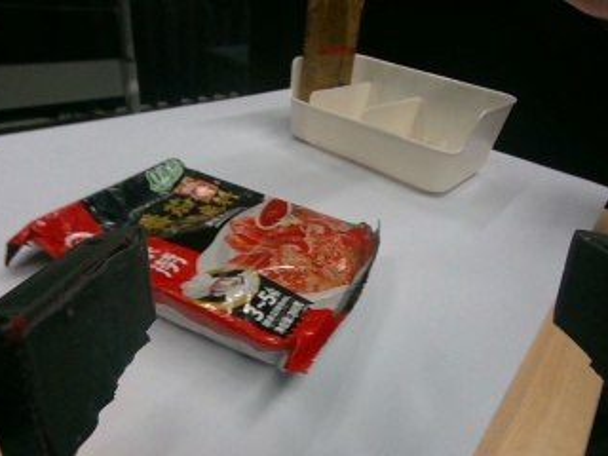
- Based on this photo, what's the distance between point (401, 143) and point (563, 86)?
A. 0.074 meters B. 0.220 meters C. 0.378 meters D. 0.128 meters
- C. 0.378 meters
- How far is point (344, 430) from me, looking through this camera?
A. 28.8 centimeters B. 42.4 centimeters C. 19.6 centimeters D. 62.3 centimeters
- C. 19.6 centimeters
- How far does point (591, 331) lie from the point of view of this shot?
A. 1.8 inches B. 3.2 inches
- B. 3.2 inches
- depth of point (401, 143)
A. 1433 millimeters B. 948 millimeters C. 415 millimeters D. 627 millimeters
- C. 415 millimeters
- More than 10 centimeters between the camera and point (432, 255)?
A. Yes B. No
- A. Yes
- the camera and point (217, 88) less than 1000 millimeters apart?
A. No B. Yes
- A. No
